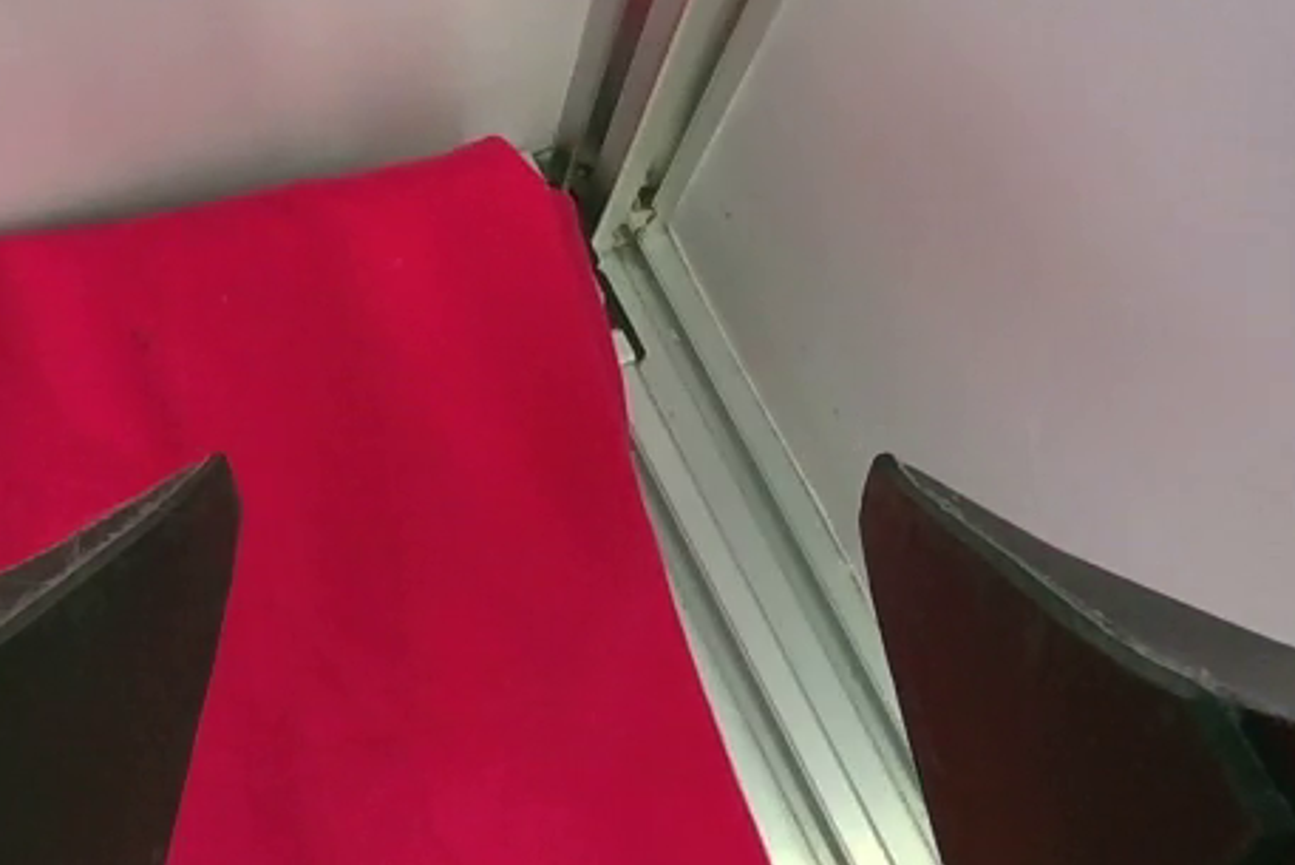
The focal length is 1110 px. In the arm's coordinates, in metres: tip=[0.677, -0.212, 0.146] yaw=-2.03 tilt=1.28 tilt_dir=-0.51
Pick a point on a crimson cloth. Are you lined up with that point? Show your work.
Crimson cloth: at (463, 804)
Where the gripper would land, going straight down: (477, 633)
Gap right in the picture ≈ -0.002 m
Gap up in the picture ≈ -0.037 m
Picture right, in the arm's axes = (cos(yaw), sin(yaw)) = (cos(-2.03), sin(-2.03)) = (-0.443, -0.896)
Picture up, in the arm's axes = (-sin(yaw), cos(yaw)) = (0.896, -0.443)
Move = gap right * picture right + gap up * picture up = -0.002 * (-0.443, -0.896) + (-0.037) * (0.896, -0.443) = (-0.032, 0.018) m
Target = tip + move = (0.677, -0.212) + (-0.032, 0.018) = (0.645, -0.194) m
Length of the move = sqrt((-0.032)^2 + 0.018^2) = 0.037 m
Lined up (within 0.02 m)? 0.037 >= 0.02, so no
